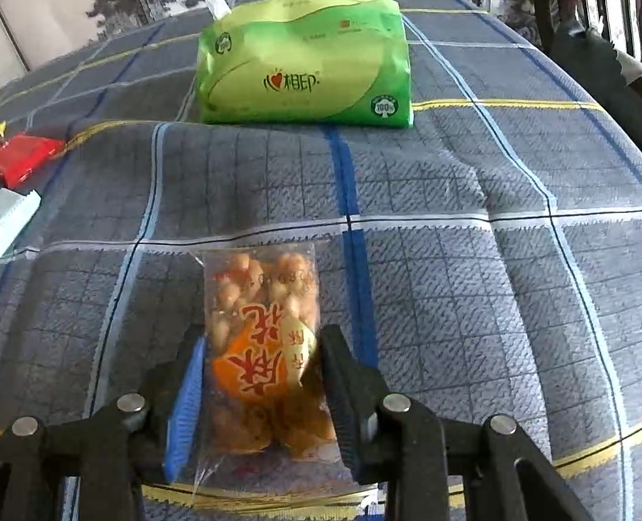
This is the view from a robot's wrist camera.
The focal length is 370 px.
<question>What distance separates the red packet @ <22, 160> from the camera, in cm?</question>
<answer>21.1 cm</answer>
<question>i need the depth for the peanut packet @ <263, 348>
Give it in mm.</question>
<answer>106 mm</answer>
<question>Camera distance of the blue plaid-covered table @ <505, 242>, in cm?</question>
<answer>14.8 cm</answer>
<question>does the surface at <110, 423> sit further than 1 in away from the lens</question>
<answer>yes</answer>
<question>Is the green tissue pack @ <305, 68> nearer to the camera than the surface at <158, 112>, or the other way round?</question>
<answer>the green tissue pack @ <305, 68></answer>
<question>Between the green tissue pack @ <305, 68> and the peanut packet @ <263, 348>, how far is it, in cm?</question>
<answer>14.9 cm</answer>
